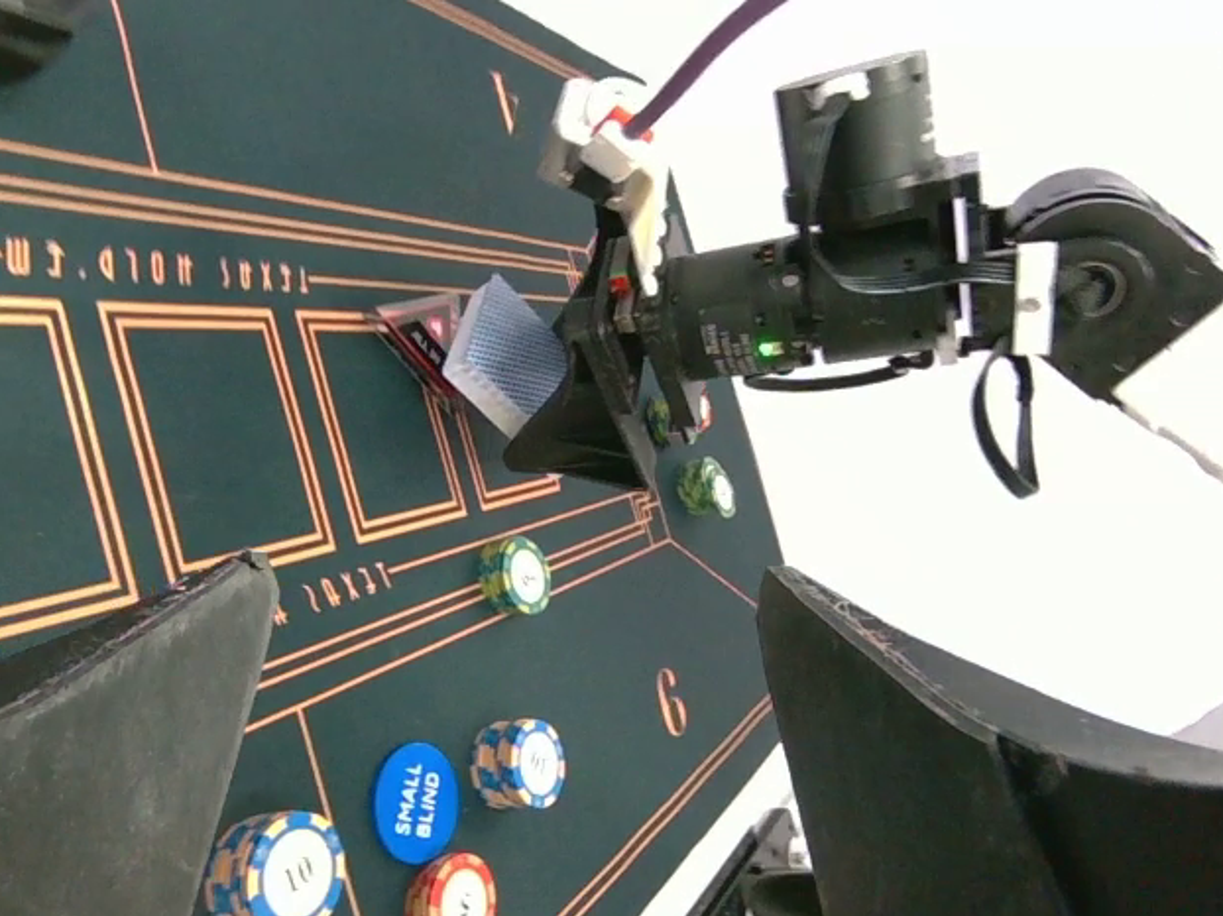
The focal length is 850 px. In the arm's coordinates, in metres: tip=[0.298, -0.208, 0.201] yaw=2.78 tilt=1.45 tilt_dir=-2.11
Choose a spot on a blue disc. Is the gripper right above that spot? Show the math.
Blue disc: pixel (413, 797)
Going straight down, the gripper lands at: (12, 707)
Offset right in the picture: about 0.164 m
Offset up in the picture: about -0.009 m
Picture right, in the arm's axes = (cos(yaw), sin(yaw)) = (cos(2.78), sin(2.78)) = (-0.935, 0.354)
Picture up, in the arm's axes = (-sin(yaw), cos(yaw)) = (-0.354, -0.935)
Move = offset right * picture right + offset up * picture up = 0.164 * (-0.935, 0.354) + (-0.009) * (-0.354, -0.935) = (-0.150, 0.066) m
Target = tip + move = (0.298, -0.208) + (-0.150, 0.066) = (0.148, -0.142) m
Distance to move = sqrt((-0.150)^2 + 0.066^2) = 0.164 m
Lined up (within 0.02 m)? 0.164 >= 0.02, so no
